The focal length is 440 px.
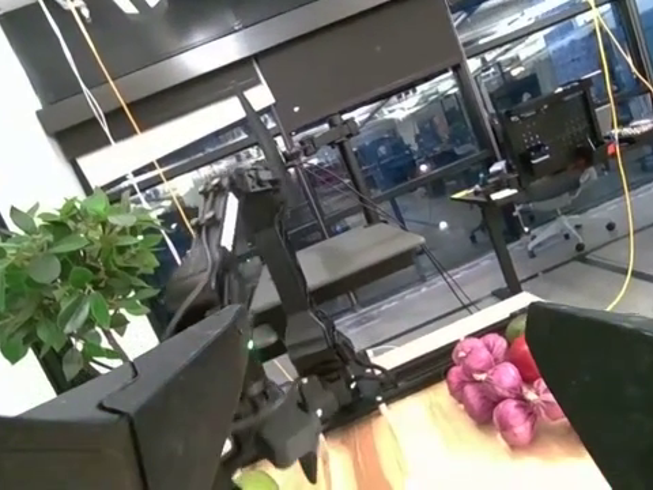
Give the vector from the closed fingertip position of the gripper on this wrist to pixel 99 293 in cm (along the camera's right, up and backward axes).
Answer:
(-25.9, -3.3, -37.3)

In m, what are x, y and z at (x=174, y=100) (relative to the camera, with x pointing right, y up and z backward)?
(-1.168, 1.121, -3.442)

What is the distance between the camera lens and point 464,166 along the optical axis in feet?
12.46

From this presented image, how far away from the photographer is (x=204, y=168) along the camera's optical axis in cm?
355.1

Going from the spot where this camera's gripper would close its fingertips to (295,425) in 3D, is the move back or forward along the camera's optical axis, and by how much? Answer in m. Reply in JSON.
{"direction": "forward", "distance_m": 0.352}

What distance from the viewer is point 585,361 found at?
0.08 metres

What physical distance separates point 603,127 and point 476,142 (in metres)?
1.42

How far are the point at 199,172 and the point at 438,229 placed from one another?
208.6 centimetres

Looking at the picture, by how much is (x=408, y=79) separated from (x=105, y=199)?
3400 millimetres

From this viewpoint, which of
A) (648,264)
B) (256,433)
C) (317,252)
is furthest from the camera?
(648,264)

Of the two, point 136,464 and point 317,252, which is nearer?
point 136,464

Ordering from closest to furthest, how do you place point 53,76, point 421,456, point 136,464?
point 136,464, point 421,456, point 53,76

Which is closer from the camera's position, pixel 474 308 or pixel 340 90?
pixel 474 308

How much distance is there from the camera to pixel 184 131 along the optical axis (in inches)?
137.30

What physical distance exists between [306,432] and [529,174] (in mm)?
2280

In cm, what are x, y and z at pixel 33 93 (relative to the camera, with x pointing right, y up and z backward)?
(-222.0, 115.1, -341.0)

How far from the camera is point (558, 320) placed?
0.293 ft

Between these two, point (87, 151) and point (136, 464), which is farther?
point (87, 151)

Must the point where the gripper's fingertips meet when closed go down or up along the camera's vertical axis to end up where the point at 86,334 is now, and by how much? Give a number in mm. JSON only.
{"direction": "down", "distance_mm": 78}

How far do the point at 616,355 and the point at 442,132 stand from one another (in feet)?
12.88

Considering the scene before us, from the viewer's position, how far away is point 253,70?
344.1cm

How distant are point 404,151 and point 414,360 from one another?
321.0cm

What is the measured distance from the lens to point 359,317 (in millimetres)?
3840

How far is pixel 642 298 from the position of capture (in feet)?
7.66

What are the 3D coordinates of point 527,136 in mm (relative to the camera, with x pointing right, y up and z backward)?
(1090, 588, -2319)

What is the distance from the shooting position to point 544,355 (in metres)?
0.10

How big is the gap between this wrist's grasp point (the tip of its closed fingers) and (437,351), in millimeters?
695
